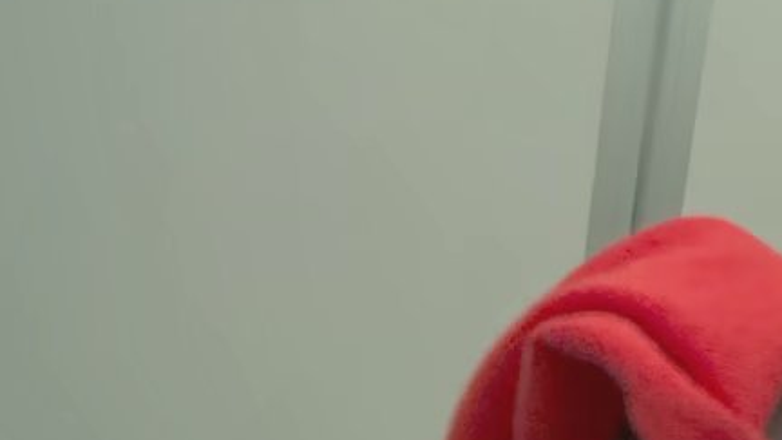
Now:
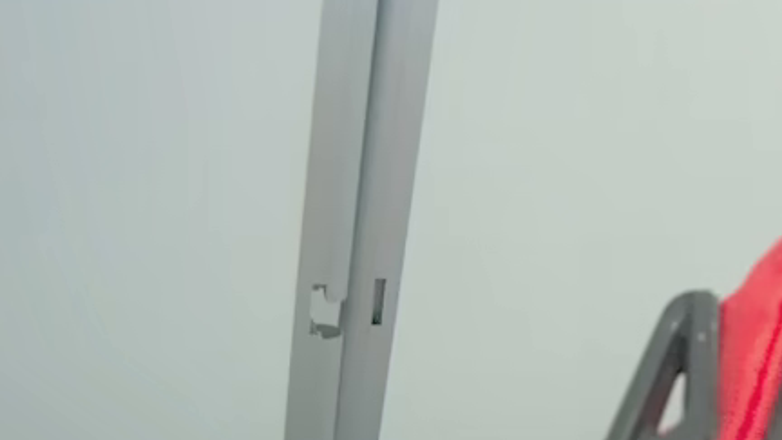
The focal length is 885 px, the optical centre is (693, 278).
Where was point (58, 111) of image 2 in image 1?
[343, 368]
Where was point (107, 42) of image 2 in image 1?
[385, 307]
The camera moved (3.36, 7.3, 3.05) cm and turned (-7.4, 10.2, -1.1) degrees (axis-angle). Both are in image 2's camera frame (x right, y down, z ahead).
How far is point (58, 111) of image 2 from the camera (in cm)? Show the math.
Same point in image 1: (343, 368)
Lens distortion: too large to triangulate
Depth ≈ 46.7 cm
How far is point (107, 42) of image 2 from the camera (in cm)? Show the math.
Same point in image 1: (385, 307)
Lens distortion: too large to triangulate
Depth ≈ 47.0 cm
